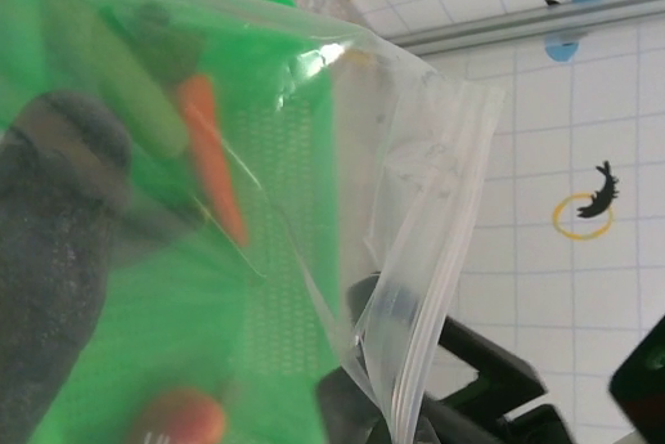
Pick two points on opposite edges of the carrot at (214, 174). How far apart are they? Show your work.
Actual span ≈ 12.1 cm
Edges: (191, 76), (229, 235)
Span in the image = sqrt((229 - 191)^2 + (235 - 76)^2) = 163 px
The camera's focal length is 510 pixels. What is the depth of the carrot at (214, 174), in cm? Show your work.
Depth = focal length * actual span / span in the image = 510 * 12.1 / 163 = 37.9 cm
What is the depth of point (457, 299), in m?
0.777
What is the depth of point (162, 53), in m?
0.352
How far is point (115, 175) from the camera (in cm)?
32.7
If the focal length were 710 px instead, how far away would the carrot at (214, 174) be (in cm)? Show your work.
Depth = focal length * actual span / span in the image = 710 * 12.1 / 163 = 52.7 cm
